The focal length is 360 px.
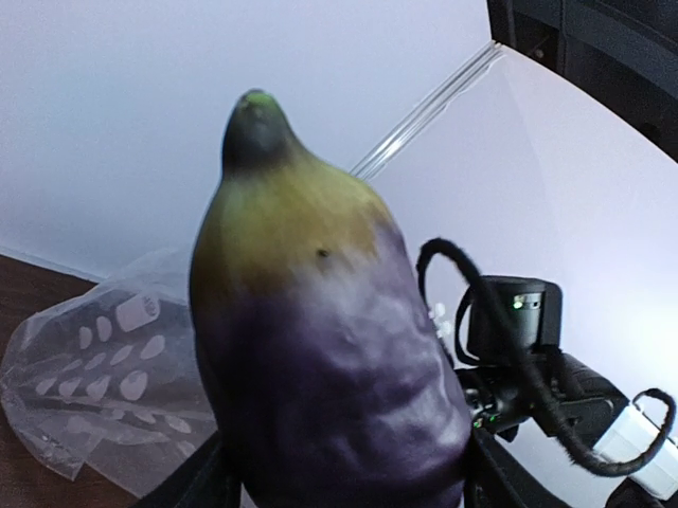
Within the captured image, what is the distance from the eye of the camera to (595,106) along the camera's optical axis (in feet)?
2.024

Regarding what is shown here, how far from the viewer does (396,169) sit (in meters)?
0.783

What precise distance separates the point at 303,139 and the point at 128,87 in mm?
342

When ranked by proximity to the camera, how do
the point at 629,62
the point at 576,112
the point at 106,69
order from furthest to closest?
the point at 629,62 → the point at 576,112 → the point at 106,69

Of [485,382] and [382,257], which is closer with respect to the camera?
[382,257]

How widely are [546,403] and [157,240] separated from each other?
60.7cm

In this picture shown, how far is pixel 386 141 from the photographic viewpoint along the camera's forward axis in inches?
31.09

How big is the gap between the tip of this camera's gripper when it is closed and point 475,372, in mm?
181

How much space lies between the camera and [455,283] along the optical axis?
659 mm

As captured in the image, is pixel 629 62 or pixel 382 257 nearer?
pixel 382 257

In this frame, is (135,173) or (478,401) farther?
(135,173)

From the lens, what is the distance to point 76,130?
35.5cm

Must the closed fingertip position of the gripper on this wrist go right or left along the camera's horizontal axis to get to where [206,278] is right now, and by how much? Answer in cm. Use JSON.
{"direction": "left", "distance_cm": 2.7}

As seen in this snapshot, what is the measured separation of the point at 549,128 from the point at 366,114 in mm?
405

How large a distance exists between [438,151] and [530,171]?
8.26 inches

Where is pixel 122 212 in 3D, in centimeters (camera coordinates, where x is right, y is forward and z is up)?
(-35.6, 48.2, 8.3)

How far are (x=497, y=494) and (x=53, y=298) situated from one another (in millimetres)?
555

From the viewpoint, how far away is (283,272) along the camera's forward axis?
0.198 feet

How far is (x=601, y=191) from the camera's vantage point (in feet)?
1.912

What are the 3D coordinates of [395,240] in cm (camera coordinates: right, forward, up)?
(0.9, 7.0, 0.5)

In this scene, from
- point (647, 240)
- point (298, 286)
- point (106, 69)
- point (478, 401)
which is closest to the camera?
point (298, 286)

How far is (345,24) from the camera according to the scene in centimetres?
51.7

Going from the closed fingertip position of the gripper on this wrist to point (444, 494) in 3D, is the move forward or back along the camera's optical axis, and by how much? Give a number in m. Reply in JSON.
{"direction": "back", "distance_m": 0.023}

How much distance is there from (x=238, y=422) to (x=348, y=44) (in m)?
0.642

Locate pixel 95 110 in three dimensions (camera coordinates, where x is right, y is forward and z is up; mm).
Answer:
(-332, 358, 203)

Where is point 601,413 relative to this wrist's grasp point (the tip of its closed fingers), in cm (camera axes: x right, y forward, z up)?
(18.9, 11.3, -5.9)

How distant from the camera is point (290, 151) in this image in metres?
0.064
